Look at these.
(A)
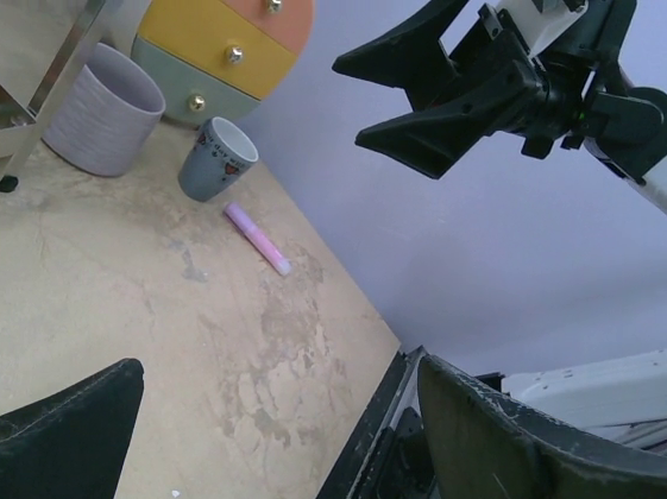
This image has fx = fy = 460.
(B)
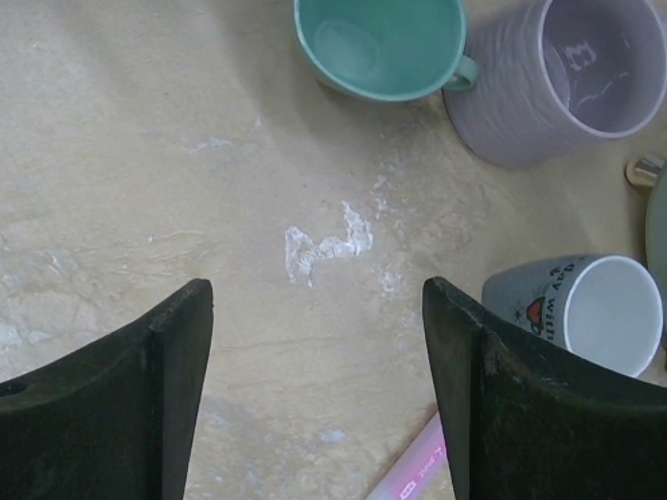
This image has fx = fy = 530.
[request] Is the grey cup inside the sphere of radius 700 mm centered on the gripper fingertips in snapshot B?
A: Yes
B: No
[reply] A
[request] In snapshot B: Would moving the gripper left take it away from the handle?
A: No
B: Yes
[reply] B
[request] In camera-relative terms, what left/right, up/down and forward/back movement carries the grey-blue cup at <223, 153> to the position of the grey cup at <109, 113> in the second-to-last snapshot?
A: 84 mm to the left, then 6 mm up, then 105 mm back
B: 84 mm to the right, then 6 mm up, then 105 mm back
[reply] A
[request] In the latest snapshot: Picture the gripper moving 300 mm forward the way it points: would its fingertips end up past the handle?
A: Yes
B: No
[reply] A
